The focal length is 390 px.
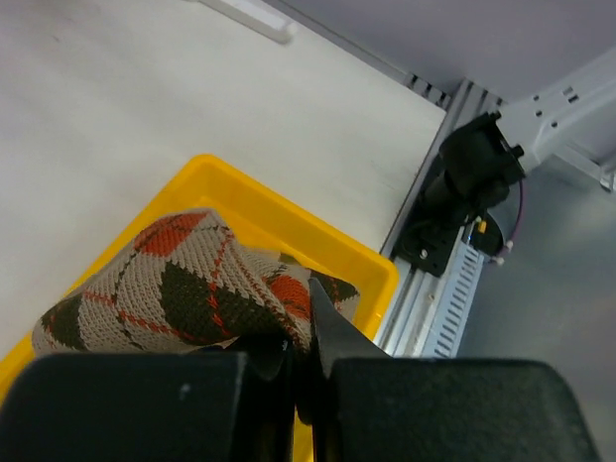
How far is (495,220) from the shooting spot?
0.555m

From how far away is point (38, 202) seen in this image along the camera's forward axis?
0.399 meters

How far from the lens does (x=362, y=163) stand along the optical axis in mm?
541

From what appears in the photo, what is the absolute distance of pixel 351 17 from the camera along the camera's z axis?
705 mm

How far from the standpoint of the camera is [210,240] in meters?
0.109

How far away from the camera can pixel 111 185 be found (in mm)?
428

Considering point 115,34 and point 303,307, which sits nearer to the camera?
point 303,307

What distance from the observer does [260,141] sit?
0.511 m

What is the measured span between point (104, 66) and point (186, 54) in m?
0.110

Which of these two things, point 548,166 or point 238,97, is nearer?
point 238,97

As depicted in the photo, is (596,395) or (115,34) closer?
(596,395)

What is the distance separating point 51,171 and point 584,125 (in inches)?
21.31

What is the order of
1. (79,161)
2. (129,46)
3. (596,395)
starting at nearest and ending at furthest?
(79,161) < (596,395) < (129,46)

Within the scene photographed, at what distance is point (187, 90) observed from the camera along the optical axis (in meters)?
0.519

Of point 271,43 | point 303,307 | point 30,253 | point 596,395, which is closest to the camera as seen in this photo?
point 303,307

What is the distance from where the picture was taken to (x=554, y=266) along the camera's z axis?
1.786 feet

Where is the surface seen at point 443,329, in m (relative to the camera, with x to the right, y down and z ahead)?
(0.159, 0.115, 0.451)

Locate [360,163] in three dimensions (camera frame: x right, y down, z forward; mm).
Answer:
(73, -94, 540)

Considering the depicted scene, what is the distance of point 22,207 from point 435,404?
0.471m

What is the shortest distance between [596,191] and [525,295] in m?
0.290

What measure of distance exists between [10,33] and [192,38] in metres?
0.222

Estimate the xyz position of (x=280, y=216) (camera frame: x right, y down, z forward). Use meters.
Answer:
(-0.030, -0.015, 0.418)

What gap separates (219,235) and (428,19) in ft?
2.272
